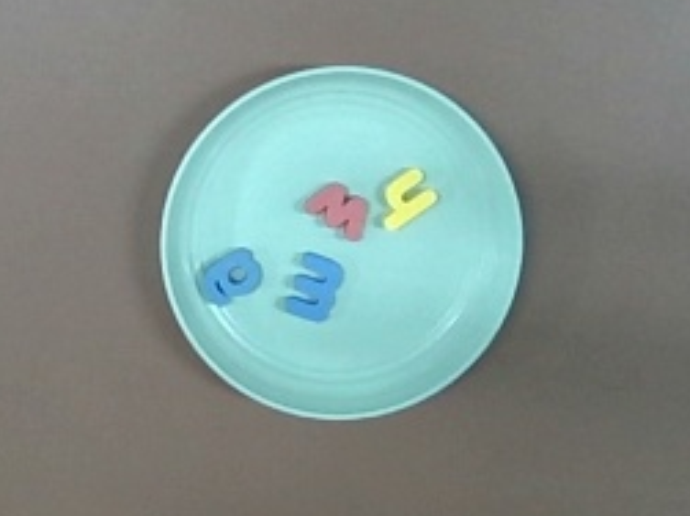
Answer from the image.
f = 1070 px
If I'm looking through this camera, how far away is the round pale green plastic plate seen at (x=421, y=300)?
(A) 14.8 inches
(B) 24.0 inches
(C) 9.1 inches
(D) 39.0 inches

B

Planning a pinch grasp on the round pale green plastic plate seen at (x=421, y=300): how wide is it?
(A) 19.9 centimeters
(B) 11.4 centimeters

A

